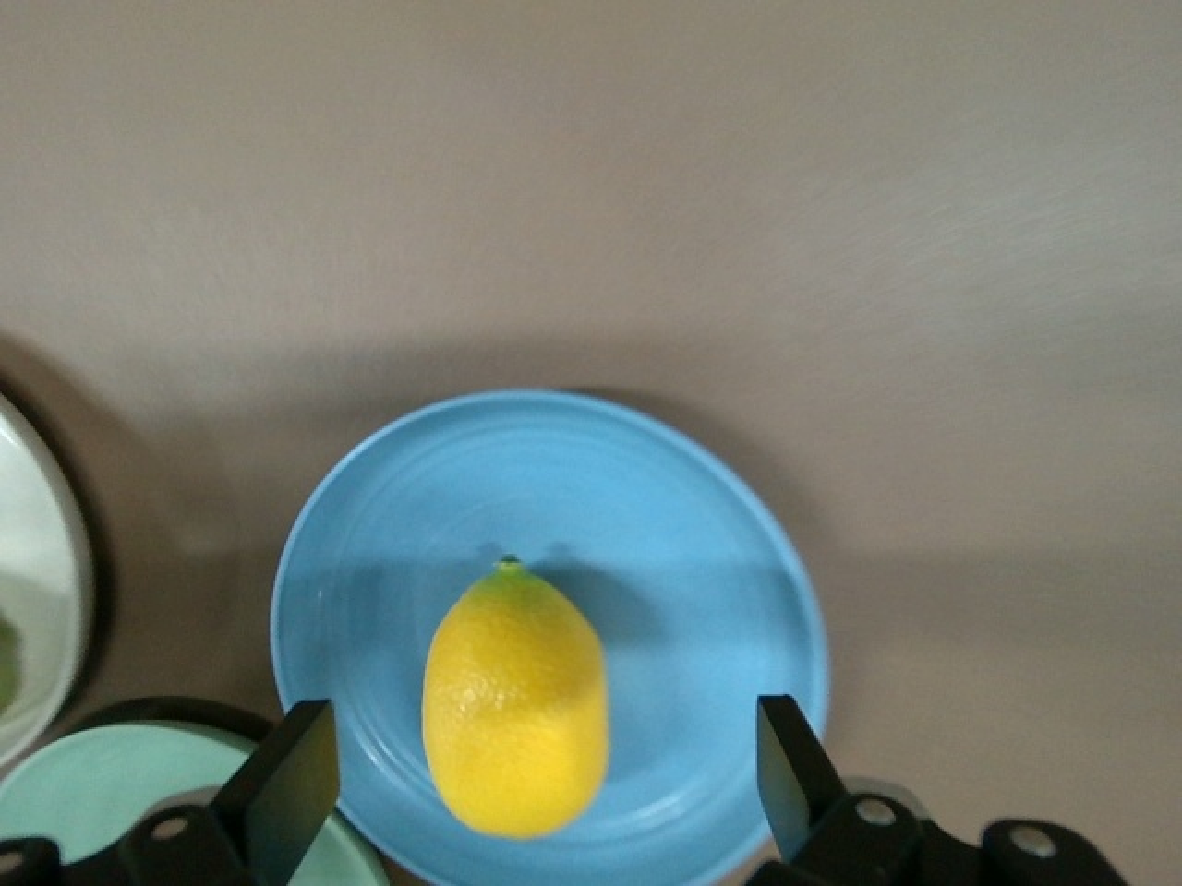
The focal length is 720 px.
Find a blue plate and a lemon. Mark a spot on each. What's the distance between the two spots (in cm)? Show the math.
Blue plate: at (723, 556), depth: about 25.2 cm
Lemon: at (516, 698), depth: about 21.9 cm
Offset across the image: about 7.9 cm
Depth offset = 25.2 - 21.9 = 3.3 cm
Straight-line distance = sqrt(offset across the image^2 + depth offset^2) = sqrt(7.9^2 + 3.3^2) = 8.6 cm
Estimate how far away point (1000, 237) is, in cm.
22.5
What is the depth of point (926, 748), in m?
0.260
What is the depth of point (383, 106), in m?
0.252
